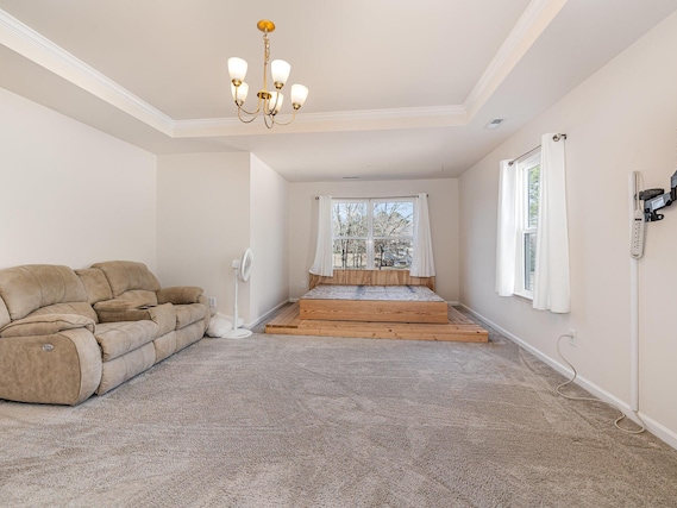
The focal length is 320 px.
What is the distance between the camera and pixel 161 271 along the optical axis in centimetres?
446

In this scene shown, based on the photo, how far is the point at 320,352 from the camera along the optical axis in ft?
11.2

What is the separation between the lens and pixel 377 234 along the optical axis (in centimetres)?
632

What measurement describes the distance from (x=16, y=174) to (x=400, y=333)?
406 cm

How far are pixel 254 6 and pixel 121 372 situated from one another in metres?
2.77

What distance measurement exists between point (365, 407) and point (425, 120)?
2873 mm

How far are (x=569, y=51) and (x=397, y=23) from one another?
45.5 inches

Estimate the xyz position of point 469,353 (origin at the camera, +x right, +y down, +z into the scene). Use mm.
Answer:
(1368, 1046, 3382)

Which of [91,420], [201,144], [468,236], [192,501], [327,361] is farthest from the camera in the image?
[468,236]

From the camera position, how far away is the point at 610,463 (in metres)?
1.68

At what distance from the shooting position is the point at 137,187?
13.5 feet

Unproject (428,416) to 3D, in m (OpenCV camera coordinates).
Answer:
(0.60, 1.08, 2.13)

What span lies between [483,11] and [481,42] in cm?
33

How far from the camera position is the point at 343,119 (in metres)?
3.51

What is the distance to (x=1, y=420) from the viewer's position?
6.66ft

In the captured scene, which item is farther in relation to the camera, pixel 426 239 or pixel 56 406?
pixel 426 239

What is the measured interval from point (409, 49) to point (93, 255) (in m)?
3.73

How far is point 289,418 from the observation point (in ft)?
6.95

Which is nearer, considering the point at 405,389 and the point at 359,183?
the point at 405,389

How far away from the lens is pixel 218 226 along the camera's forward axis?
438 centimetres

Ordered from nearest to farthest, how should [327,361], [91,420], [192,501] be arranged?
[192,501]
[91,420]
[327,361]

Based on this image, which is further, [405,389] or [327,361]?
[327,361]

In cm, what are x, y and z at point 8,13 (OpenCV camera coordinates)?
(-211, -154, 202)
